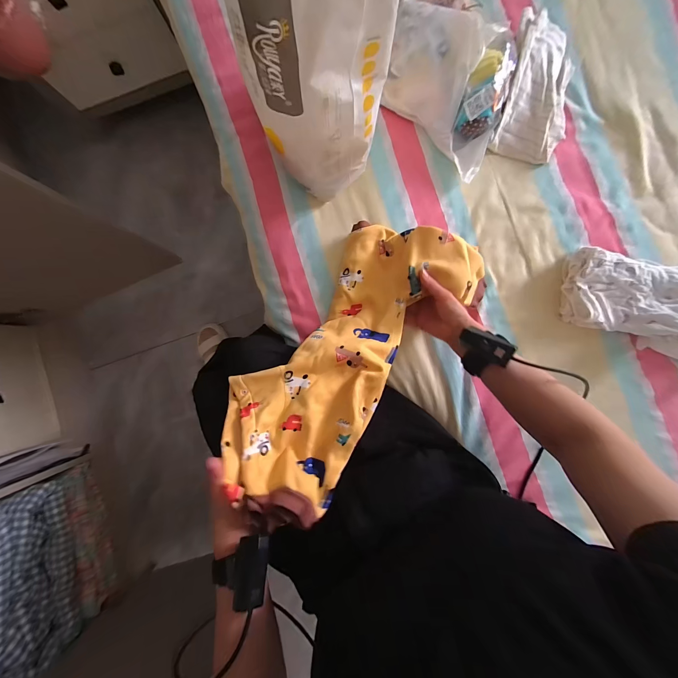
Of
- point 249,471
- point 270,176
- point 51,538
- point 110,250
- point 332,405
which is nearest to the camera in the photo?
point 249,471

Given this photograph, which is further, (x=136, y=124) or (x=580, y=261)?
(x=136, y=124)

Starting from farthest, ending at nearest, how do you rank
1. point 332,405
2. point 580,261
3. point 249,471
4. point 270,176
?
point 270,176, point 580,261, point 332,405, point 249,471

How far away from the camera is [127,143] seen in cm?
95.4

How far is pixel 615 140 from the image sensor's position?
0.549 meters

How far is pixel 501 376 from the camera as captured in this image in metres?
0.406

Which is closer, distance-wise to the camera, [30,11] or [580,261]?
[580,261]

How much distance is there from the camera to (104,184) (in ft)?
3.186

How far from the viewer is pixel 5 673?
0.595 m

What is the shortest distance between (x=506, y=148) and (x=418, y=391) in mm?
488

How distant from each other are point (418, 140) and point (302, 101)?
32.1cm

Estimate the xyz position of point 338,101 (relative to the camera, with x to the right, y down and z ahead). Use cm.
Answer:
(0.0, -28.1, 34.6)

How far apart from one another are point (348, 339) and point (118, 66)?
41.37 inches

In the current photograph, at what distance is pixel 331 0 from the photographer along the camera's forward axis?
24.0 centimetres

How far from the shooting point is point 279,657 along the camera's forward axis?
0.359 metres

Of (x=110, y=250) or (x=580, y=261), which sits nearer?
(x=580, y=261)

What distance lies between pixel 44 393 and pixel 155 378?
28.5cm

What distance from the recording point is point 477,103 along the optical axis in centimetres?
48.5

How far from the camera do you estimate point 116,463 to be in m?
0.963

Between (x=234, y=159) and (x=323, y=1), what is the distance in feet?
1.341

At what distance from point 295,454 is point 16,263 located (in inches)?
38.68

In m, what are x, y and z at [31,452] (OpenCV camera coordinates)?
(-0.850, 0.313, 0.809)

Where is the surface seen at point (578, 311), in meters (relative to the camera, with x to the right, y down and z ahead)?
(0.410, -0.047, 0.500)
